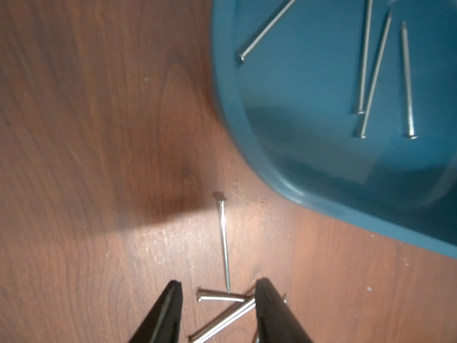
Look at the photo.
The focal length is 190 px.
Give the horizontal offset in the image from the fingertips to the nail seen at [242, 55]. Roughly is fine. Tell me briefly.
It's 12 mm to the right.
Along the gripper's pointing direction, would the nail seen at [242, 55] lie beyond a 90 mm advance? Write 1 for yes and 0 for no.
0
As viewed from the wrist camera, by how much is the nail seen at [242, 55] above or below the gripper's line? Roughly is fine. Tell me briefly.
It's 95 mm up.
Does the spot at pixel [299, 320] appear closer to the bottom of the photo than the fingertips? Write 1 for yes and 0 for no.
1.
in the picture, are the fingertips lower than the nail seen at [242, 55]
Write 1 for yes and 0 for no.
1.
